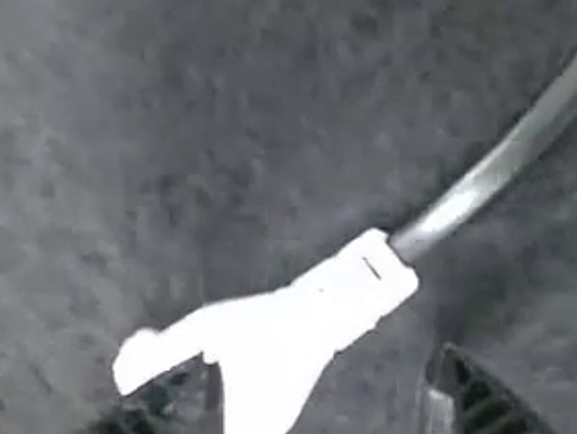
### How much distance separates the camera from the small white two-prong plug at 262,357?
roughly 12.7 centimetres

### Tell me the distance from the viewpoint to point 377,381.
roughly 13.5 centimetres

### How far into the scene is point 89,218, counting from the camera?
roughly 12.4 centimetres

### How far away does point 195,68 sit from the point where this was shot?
roughly 11.4 centimetres

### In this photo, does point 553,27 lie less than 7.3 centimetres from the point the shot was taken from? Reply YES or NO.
NO

